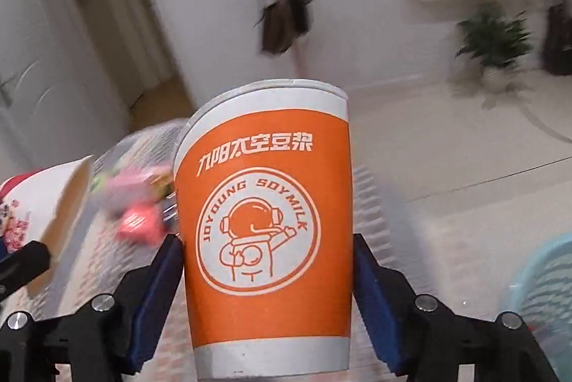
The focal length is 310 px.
[request] Does the orange soymilk cup at pixel [260, 163] surpass 5 inches in width?
[reply] Nope.
[request] Let me know the depth of the orange soymilk cup at pixel [260, 163].
[reply] Around 4.1 inches.
